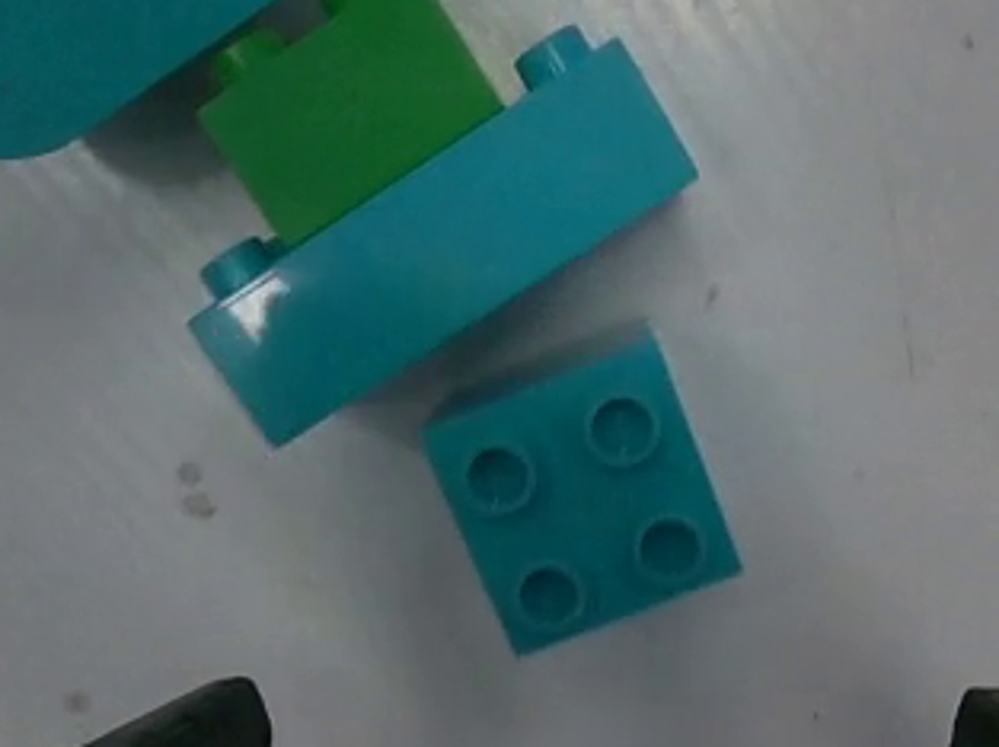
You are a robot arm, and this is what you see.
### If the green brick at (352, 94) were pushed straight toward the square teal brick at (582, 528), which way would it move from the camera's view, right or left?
right

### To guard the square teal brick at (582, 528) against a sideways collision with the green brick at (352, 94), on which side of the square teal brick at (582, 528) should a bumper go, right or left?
left

